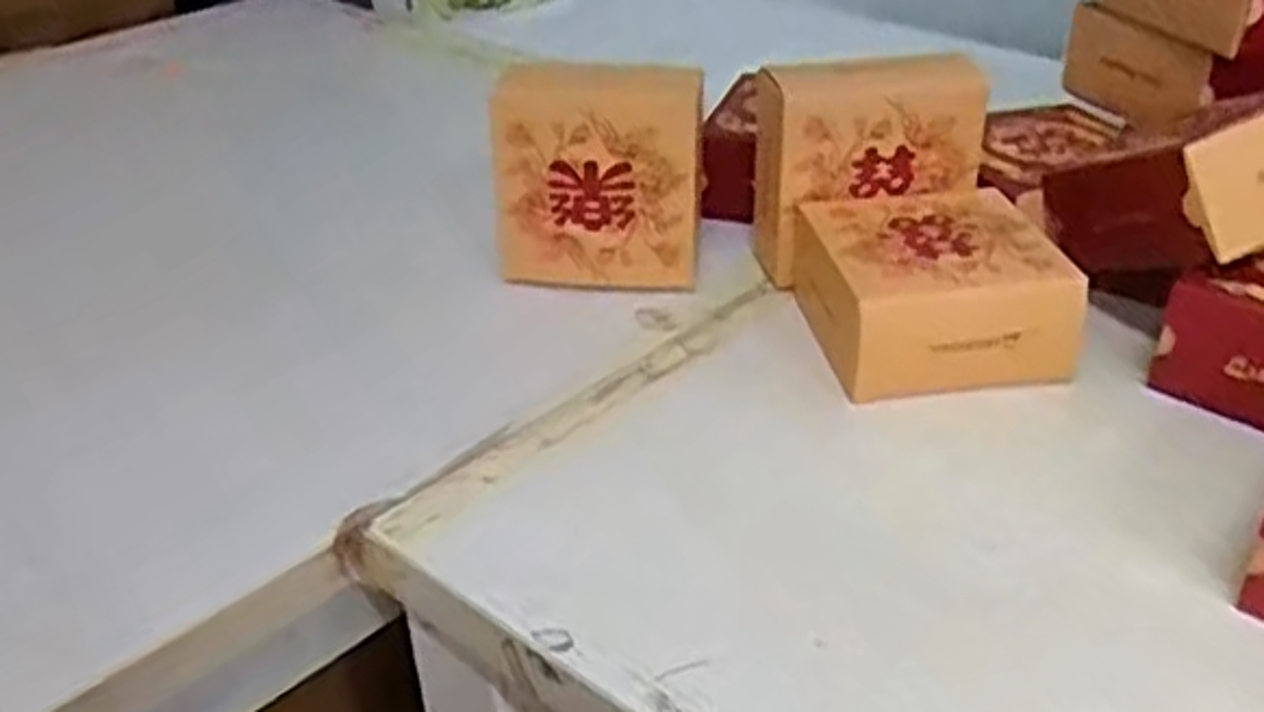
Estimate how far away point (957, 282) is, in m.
0.535
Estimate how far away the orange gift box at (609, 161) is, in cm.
61.5
